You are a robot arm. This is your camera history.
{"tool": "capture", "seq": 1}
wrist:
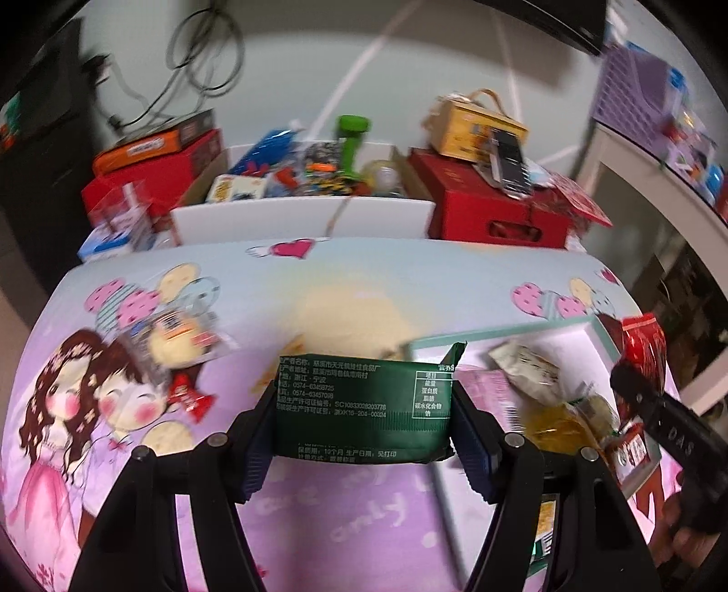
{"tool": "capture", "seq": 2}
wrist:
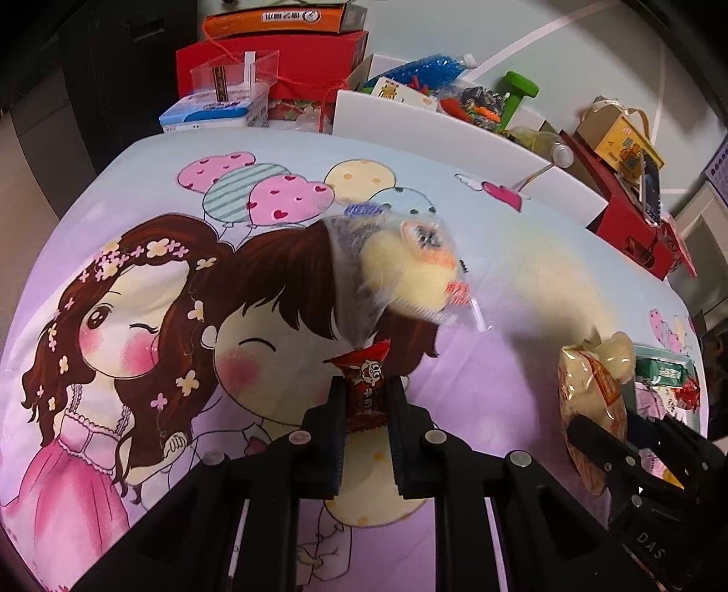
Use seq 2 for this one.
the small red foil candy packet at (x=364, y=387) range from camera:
112 millimetres
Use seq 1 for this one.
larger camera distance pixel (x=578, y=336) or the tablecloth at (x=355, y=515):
pixel (x=578, y=336)
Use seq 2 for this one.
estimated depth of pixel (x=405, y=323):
167 millimetres
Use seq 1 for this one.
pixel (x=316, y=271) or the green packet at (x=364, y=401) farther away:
pixel (x=316, y=271)
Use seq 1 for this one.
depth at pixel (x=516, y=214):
464 millimetres
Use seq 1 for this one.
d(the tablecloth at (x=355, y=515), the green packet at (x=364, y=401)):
144 millimetres
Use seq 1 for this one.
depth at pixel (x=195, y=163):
412 millimetres
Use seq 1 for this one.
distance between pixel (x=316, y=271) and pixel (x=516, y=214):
407 millimetres
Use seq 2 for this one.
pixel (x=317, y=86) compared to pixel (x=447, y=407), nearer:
pixel (x=447, y=407)
